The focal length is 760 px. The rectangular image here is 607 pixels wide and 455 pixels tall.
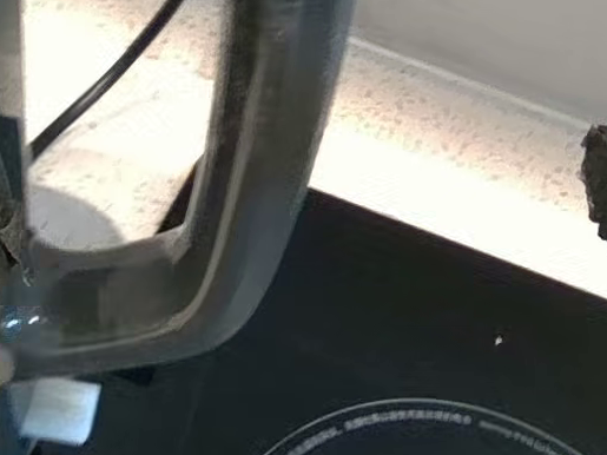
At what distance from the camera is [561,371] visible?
1.009 ft

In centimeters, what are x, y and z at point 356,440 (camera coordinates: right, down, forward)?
(1.7, 7.2, 26.3)

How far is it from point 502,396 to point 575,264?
0.09m

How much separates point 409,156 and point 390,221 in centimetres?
4.5

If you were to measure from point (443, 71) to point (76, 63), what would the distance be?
18.0cm

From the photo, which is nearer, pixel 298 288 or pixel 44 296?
pixel 44 296

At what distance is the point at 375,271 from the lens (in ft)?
1.02

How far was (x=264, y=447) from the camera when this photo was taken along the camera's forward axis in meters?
0.25

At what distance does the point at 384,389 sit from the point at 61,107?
0.585 feet

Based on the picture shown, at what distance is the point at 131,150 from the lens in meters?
0.32

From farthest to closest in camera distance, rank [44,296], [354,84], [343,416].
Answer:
[354,84] → [343,416] → [44,296]

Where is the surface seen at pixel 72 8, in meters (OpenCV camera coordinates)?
(-0.114, -0.108, 0.358)

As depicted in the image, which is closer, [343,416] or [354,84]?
[343,416]

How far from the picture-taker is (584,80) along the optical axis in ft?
1.22

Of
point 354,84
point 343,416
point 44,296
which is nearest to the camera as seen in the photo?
point 44,296

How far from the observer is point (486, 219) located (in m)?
0.35

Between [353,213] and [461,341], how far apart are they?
0.229 ft

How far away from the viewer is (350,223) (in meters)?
0.33

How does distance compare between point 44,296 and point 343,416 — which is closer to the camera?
point 44,296

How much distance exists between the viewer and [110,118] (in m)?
0.32

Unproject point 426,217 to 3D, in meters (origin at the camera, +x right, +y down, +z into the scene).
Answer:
(0.053, -0.005, 0.340)

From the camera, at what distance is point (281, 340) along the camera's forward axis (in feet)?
0.92

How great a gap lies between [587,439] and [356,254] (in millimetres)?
110
